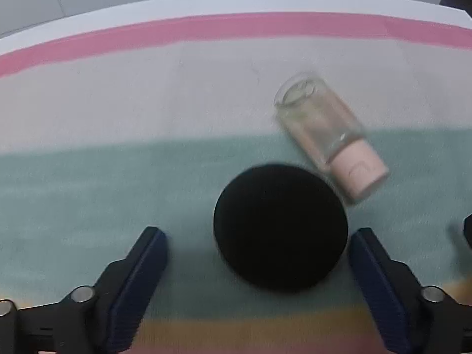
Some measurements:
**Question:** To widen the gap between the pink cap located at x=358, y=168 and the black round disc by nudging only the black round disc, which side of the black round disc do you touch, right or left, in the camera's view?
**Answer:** right

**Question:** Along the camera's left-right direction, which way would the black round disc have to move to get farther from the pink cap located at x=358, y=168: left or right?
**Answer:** left

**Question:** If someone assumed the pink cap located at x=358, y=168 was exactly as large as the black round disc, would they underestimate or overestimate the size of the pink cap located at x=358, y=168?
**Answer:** overestimate

